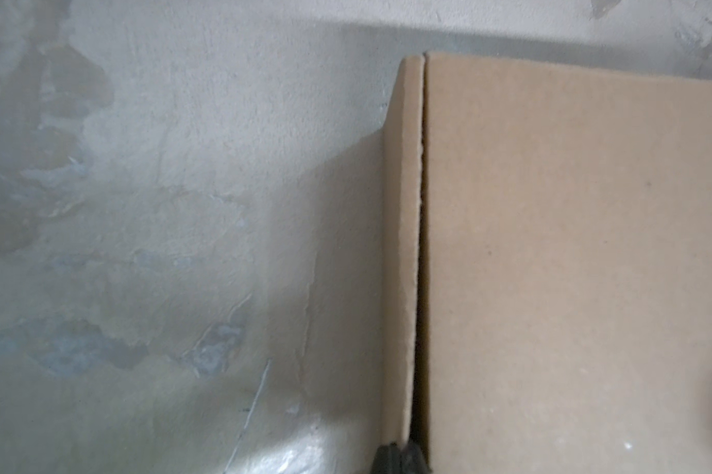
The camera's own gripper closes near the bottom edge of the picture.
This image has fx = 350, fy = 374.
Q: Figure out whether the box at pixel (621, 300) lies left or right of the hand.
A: Right, judging by the image.
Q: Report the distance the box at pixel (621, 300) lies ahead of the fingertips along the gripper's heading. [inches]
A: I'd say 1.1 in.
